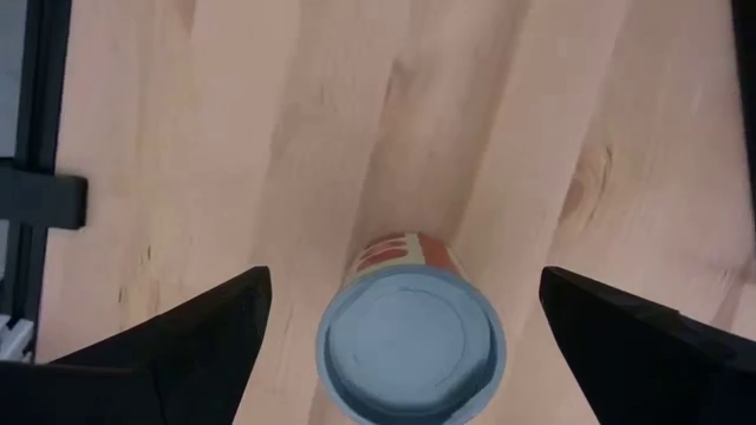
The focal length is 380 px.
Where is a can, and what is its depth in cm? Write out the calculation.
Pixel: (410, 354)
Endpoints: (319, 328), (501, 328)
Apparent size = 501 - 319 = 182 px
True size ≈ 6.0 cm
Distance = focal length × true size / apparent size = 380 × 6.0 / 182 = 12.5 cm
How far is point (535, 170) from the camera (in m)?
0.17
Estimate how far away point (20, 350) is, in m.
0.19
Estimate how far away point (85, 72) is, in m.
0.17
